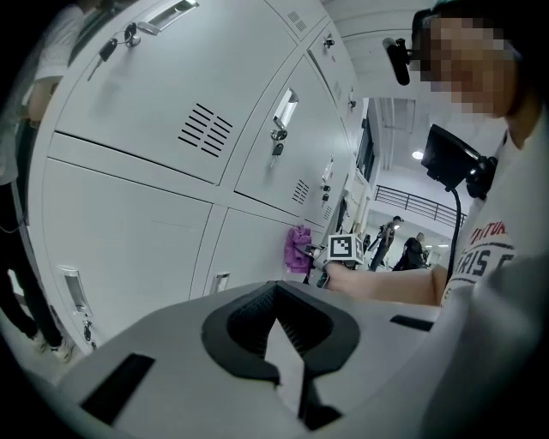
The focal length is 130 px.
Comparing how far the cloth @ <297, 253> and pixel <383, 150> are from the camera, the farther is pixel <383, 150>.
